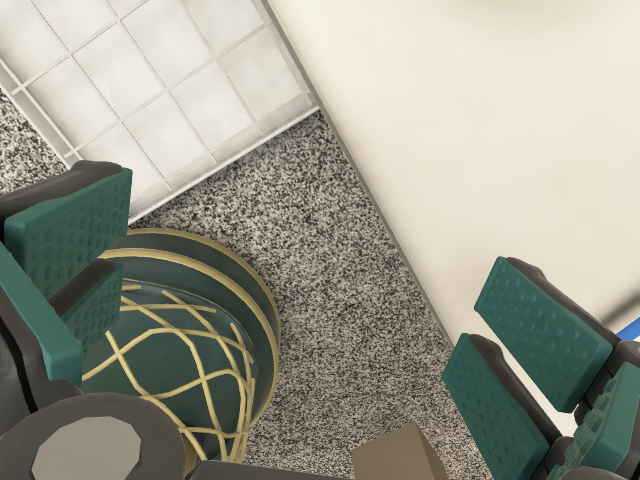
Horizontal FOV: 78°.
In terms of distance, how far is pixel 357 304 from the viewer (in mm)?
1030

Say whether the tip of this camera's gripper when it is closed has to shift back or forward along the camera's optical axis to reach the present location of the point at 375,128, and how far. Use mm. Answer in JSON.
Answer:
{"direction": "forward", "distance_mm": 32}

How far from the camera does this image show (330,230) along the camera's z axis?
949 mm

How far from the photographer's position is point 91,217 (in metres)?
0.09

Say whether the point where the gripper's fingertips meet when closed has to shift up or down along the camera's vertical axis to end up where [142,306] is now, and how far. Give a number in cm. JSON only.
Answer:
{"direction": "down", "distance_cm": 9.7}

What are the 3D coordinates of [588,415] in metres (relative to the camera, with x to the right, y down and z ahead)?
(0.053, 0.034, 0.078)

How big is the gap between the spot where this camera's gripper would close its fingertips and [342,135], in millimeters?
75

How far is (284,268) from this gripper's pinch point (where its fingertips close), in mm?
858

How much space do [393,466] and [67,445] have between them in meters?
1.02

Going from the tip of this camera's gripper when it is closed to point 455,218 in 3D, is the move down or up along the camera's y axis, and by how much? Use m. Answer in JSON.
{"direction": "up", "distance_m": 0.025}

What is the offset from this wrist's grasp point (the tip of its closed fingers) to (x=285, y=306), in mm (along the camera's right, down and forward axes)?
(-84, 156, 893)

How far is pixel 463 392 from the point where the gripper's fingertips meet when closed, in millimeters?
62

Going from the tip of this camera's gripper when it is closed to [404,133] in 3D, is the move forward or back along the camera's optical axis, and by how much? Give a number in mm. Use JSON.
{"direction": "forward", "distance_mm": 33}

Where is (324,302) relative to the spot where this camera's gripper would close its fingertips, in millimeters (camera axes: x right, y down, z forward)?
(16, 145, 895)

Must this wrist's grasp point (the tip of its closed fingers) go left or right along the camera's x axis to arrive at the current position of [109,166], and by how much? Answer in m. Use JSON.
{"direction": "left", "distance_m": 0.051}

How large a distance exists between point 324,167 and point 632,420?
2.791 feet

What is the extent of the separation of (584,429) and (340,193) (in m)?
0.85

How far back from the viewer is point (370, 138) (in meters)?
0.16

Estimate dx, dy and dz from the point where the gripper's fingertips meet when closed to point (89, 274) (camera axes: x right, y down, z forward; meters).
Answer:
(-0.060, -0.005, -0.018)

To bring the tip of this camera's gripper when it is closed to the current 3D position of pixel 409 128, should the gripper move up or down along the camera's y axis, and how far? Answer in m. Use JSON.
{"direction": "up", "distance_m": 0.060}
